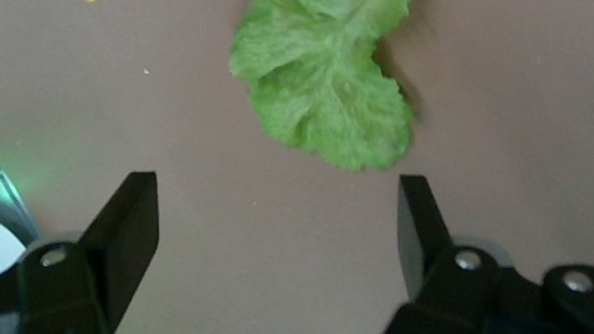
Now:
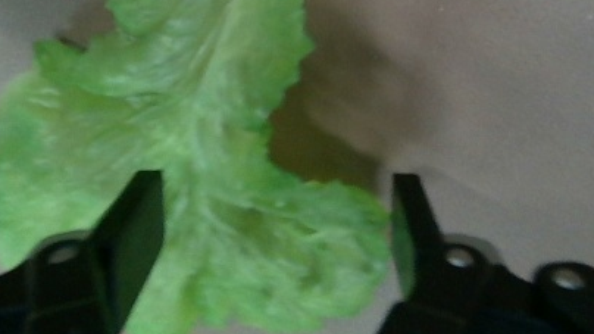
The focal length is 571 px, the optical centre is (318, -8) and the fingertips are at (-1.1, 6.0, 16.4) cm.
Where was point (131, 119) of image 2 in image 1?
[313, 25]
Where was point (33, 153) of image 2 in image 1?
[265, 23]
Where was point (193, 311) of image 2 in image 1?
[298, 137]
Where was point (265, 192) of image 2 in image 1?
[361, 78]
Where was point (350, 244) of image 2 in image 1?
[391, 129]
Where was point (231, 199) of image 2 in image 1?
[343, 76]
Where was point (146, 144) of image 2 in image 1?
[315, 38]
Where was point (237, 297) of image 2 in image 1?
[324, 136]
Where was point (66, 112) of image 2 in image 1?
[286, 10]
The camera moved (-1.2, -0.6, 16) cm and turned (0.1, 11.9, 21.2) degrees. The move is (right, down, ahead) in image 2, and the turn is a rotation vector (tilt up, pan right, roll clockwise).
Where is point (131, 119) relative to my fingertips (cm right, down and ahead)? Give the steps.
Match in image 1: (313, 25)
Lens distortion: small
Without the rotation = (313, 25) rotated by (-0.1, -11.9, -21.2) degrees = (208, 48)
Parallax in x = 208 − 131 = 77 px
Pixels from centre = 208 − 318 = -110 px
Depth = (focal length × move right − pixels from centre × move ahead) ÷ parallax = (571 × (-1.2) − (-110) × 16) ÷ 77 = (-685.2 − (-1760)) ÷ 77 = 1074.8 ÷ 77 = 14.0 cm
Right of the camera = (x − centre x) × depth ÷ focal length = (131 − 318) × 14.0 ÷ 571 = -4.6 cm
Down from the camera = (y − centre y) × depth ÷ focal length = (119 − (-8)) × 14.0 ÷ 571 = 3.1 cm
Offset = (right, down, depth) − fingertips = (-4.6, 3.1, 14.0) − (-1.1, 6.0, 16.4) = (-3.5, -2.9, -2.4) cm
Between the fingers? no
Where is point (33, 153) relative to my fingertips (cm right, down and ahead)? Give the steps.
Match in image 1: (265, 23)
Lens distortion: small
Without the rotation = (265, 23) rotated by (-0.1, -11.9, -21.2) degrees = (160, 65)
Parallax in x = 160 − 33 = 127 px
Pixels from centre = 160 − 318 = -158 px
Depth = (focal length × move right − pixels from centre × move ahead) ÷ parallax = (571 × (-1.2) − (-158) × 16) ÷ 127 = (-685.2 − (-2528)) ÷ 127 = 1842.8 ÷ 127 = 14.5 cm
Right of the camera = (x − centre x) × depth ÷ focal length = (33 − 318) × 14.5 ÷ 571 = -7.2 cm
Down from the camera = (y − centre y) × depth ÷ focal length = (153 − (-8)) × 14.5 ÷ 571 = 4.1 cm
Offset = (right, down, depth) − fingertips = (-7.2, 4.1, 14.5) − (-1.1, 6.0, 16.4) = (-6.1, -1.9, -1.9) cm
Between the fingers? no
